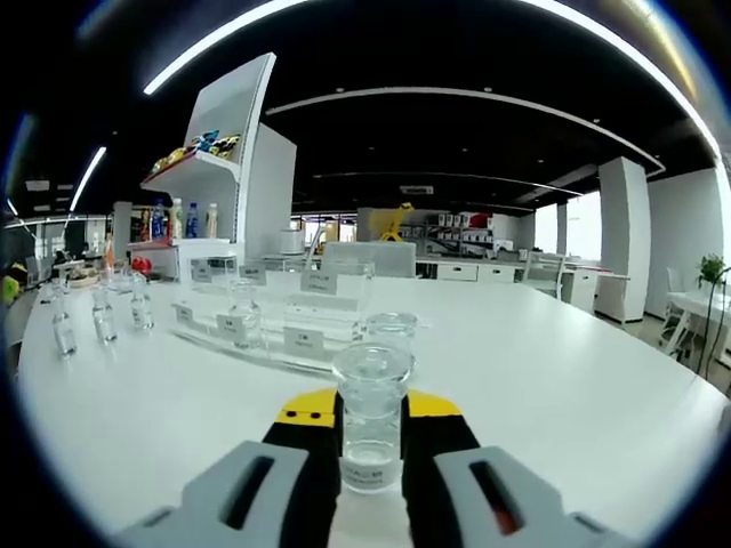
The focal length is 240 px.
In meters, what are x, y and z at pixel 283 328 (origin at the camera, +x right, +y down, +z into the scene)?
(-0.105, 0.061, 0.258)

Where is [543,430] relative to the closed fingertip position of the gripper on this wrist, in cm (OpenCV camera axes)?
(13.4, 8.0, 0.9)

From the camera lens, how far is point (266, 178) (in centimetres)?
290.4

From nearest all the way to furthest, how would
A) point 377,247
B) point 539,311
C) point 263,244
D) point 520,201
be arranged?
point 539,311, point 377,247, point 263,244, point 520,201

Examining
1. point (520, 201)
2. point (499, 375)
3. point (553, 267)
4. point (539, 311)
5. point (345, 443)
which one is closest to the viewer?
point (345, 443)

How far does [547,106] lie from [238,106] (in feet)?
10.23

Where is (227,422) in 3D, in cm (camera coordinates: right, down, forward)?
(-12.4, 12.5, 14.6)

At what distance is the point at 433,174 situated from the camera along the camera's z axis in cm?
471.8

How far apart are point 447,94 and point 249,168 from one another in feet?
8.39

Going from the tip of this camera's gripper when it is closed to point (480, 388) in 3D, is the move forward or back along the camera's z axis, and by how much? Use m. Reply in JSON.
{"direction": "forward", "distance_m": 0.094}

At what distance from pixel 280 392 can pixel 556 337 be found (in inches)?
17.65

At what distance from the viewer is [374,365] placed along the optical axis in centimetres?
10.0

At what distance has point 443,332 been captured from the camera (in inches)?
15.62

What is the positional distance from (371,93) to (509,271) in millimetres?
2512

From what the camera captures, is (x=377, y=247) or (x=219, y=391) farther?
(x=377, y=247)

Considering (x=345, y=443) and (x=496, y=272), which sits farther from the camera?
(x=496, y=272)

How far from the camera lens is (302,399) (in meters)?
0.09

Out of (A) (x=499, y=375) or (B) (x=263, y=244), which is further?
(B) (x=263, y=244)

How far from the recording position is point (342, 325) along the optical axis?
27.5 centimetres

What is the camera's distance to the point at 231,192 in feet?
3.21

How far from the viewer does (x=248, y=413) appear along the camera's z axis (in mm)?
166

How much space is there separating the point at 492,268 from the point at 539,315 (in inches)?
73.23

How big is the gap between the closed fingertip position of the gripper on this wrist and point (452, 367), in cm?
18.1

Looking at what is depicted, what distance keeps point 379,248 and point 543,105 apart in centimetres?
279.0

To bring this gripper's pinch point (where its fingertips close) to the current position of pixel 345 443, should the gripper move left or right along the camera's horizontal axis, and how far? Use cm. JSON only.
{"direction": "left", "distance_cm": 2.5}

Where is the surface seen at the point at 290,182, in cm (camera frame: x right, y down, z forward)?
(-134.6, -147.9, 347.3)

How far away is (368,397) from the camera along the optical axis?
89 mm
